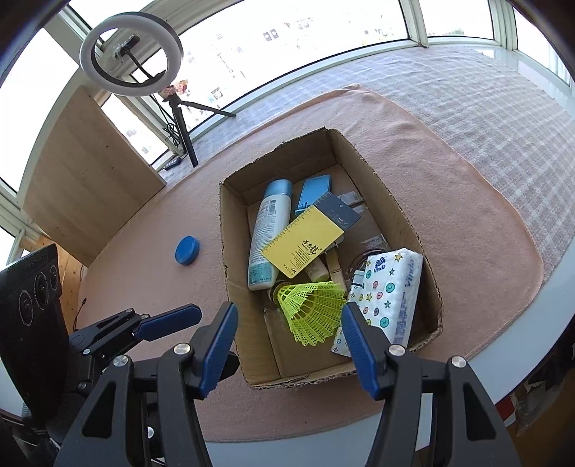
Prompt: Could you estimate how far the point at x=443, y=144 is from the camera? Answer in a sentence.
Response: Seen from the camera, the point at x=443, y=144 lies at a depth of 9.4 inches.

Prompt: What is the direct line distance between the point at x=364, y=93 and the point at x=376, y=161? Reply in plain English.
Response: Straight-line distance, the point at x=364, y=93 to the point at x=376, y=161: 8.1 inches.

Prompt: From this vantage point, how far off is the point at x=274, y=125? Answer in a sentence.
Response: The range from the camera to the point at x=274, y=125 is 16.1 inches.

